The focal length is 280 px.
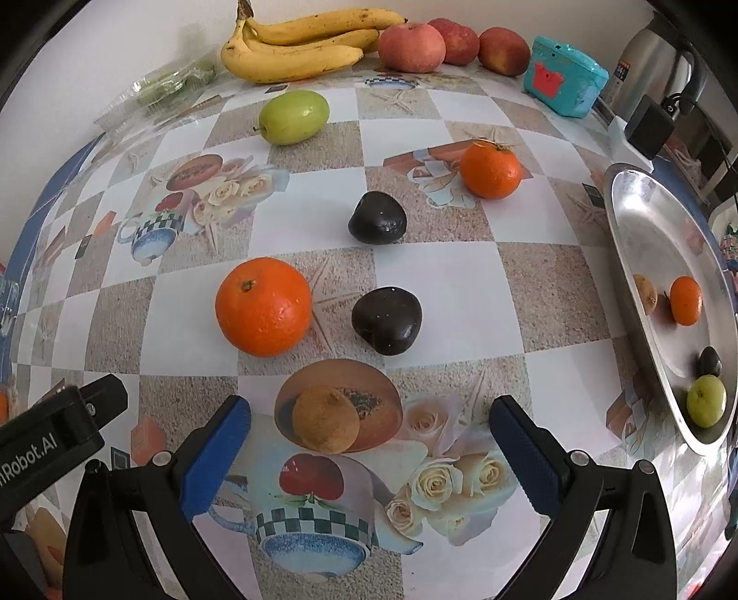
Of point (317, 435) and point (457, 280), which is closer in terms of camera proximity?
point (317, 435)

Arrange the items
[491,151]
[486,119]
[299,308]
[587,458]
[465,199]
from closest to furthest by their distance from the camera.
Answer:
[587,458], [299,308], [491,151], [465,199], [486,119]

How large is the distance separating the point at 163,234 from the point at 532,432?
0.737 feet

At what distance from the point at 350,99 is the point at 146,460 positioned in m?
0.294

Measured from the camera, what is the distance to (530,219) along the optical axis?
14.4cm

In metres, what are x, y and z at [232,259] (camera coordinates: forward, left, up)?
(0.138, 0.073, 0.031)

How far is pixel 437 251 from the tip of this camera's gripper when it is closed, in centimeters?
7.8

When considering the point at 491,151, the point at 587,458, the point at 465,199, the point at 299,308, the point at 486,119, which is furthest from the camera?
the point at 486,119

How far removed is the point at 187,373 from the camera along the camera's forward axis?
0.117m

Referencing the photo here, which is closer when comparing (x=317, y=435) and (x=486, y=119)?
(x=317, y=435)

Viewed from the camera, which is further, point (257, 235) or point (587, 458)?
point (257, 235)

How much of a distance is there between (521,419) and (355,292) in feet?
0.291

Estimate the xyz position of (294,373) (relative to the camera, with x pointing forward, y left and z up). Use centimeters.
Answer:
(11.7, 3.1, -2.4)

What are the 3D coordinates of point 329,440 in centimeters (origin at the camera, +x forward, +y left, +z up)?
(8.8, 1.3, -4.1)

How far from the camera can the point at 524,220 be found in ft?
0.472

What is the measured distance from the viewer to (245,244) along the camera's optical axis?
0.141 meters

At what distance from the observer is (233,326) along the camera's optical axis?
0.096 metres

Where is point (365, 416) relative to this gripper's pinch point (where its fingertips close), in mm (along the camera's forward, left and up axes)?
(-18, 2, -4)

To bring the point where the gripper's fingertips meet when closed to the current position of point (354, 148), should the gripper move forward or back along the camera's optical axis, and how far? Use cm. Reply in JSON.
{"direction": "forward", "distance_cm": 3.6}

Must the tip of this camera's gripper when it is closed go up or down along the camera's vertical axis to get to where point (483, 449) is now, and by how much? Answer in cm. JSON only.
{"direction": "down", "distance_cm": 1.9}

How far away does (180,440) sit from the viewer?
10.5 cm

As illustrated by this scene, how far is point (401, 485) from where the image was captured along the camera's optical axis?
0.327ft

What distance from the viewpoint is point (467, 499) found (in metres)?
0.096

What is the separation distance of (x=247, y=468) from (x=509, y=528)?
0.393ft

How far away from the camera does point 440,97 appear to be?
193 mm

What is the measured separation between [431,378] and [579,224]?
15.0 centimetres

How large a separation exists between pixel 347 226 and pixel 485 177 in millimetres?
80
